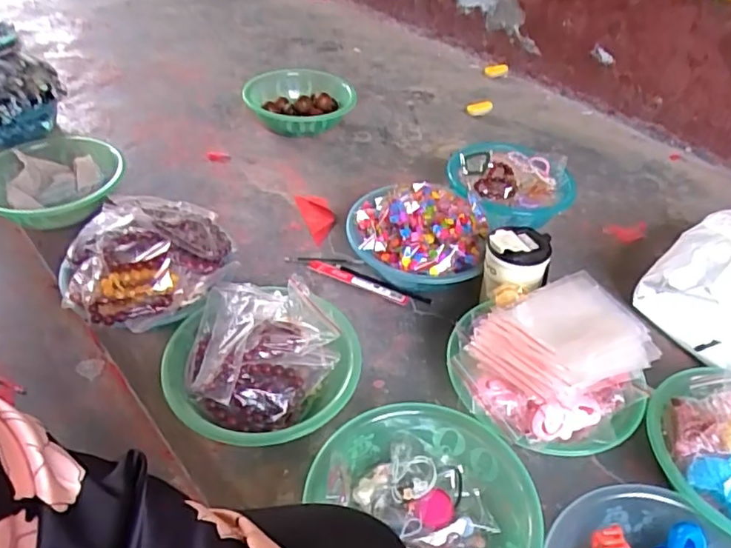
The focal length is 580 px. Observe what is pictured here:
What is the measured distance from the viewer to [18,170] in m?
1.08

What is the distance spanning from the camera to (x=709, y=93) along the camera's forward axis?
4.031 ft

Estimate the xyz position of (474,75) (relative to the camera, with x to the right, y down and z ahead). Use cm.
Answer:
(29.4, -53.2, 157.3)

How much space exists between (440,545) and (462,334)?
0.27 m

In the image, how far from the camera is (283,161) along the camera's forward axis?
48.36 inches

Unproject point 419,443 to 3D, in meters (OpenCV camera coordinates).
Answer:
(0.064, 0.200, 0.684)

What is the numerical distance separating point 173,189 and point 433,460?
831 millimetres

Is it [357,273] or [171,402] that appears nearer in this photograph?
[171,402]

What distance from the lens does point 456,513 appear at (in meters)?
0.63

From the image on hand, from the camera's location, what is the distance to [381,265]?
0.87 m

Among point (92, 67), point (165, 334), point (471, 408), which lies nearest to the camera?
point (471, 408)

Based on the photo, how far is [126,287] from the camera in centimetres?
76.8

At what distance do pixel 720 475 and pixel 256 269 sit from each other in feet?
2.32

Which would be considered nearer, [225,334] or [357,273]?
[225,334]

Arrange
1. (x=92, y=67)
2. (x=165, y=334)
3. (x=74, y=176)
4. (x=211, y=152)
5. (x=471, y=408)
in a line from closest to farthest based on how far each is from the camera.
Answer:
(x=471, y=408), (x=165, y=334), (x=74, y=176), (x=211, y=152), (x=92, y=67)

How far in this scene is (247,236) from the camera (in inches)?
40.07

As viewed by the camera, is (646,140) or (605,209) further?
(646,140)

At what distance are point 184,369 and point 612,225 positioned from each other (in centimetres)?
79.5

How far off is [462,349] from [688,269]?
14.16 inches

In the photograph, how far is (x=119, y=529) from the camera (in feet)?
0.96

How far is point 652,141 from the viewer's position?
1.33m

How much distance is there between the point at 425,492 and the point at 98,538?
0.42m

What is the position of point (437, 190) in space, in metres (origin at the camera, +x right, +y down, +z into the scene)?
(0.113, -0.131, 0.921)
